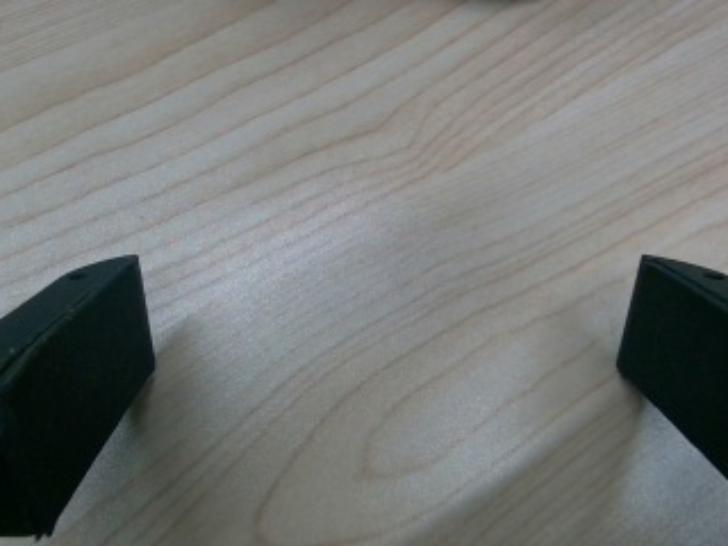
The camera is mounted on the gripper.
- the spot at [112, 192] depth value: 5.8 inches.
- the spot at [346, 146] depth value: 6.2 inches.
- camera-nearest of the spot at [337, 278] and the spot at [544, 23]: The spot at [337, 278].
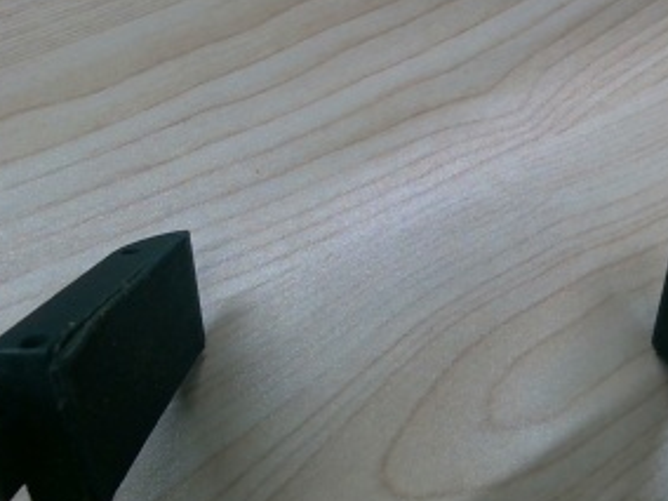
- the spot at [321, 356] depth value: 5.2 inches.
- the spot at [382, 238] depth value: 5.6 inches.
- camera-nearest of the spot at [640, 19] and the spot at [546, 234]: The spot at [546, 234].
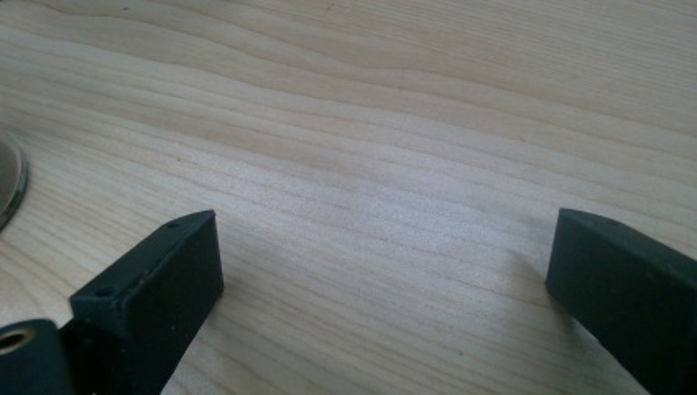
- the spot at [664, 227] depth value: 4.5 inches.
- the spot at [431, 124] depth value: 5.5 inches.
- camera-nearest of the spot at [120, 51] and the spot at [298, 142]: The spot at [298, 142].
